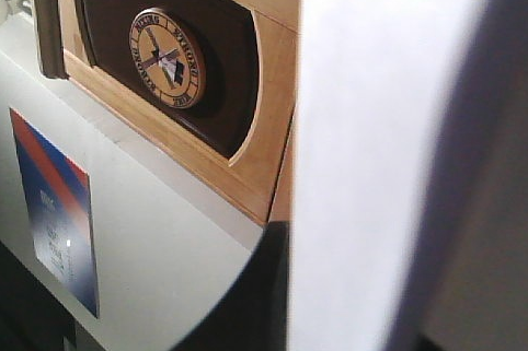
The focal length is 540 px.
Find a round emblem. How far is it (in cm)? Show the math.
Position in the image: (168, 57)
Edges: (142, 11), (193, 104)
Span in pixels = √((193 - 142)² + (104 - 11)²) = 106 px
Physical span ≈ 16.9 cm
Distance from the camera = focal length · physical span / span in pixels = 540 · 16.9 / 106 = 86.1 cm
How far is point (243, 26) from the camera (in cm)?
74.6
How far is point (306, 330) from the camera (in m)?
0.090
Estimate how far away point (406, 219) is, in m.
0.058
